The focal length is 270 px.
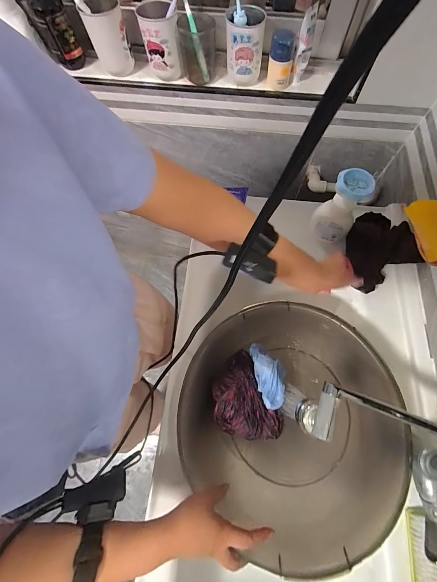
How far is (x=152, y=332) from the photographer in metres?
0.55

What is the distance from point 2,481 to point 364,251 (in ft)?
2.06

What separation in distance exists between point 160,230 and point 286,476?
1.00 meters

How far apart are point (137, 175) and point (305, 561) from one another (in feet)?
1.79

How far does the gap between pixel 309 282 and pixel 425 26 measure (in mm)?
557

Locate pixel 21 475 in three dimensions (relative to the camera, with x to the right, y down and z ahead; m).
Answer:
(-0.165, 0.150, 0.267)

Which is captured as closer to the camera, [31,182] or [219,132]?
[31,182]

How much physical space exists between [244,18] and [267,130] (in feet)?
0.73

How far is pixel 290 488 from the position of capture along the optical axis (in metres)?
0.56

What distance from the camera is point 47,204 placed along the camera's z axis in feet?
0.66

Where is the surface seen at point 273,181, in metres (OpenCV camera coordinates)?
(0.187, -0.376, 0.851)

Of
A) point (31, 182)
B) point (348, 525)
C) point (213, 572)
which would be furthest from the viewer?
point (213, 572)

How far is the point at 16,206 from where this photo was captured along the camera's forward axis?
0.18 m

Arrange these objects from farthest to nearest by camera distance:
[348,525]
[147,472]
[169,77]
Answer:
[147,472], [169,77], [348,525]

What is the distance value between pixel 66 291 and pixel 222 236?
19.0 centimetres

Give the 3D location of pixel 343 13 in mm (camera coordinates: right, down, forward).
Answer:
(268, -598, 482)

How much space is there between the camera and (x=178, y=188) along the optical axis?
0.32m

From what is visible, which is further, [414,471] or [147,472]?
[147,472]

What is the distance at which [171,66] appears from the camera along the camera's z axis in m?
0.51

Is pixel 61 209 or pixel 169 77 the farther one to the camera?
pixel 169 77

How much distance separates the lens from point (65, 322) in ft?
0.86

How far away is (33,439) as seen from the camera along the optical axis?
0.27 meters

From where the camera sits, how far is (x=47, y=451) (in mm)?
290
